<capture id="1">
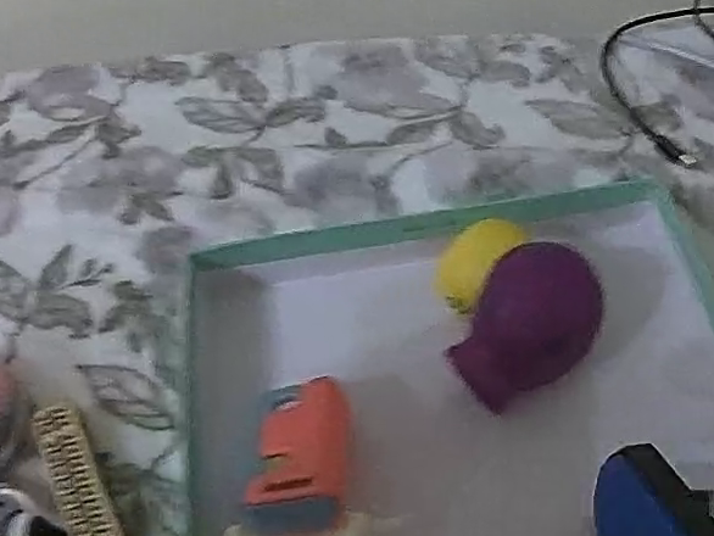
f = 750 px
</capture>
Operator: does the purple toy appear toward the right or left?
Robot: right
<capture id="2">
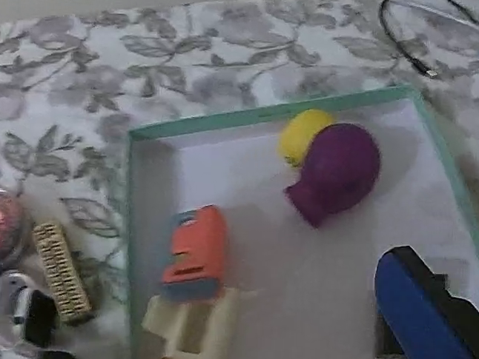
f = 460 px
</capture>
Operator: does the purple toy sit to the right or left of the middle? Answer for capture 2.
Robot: right
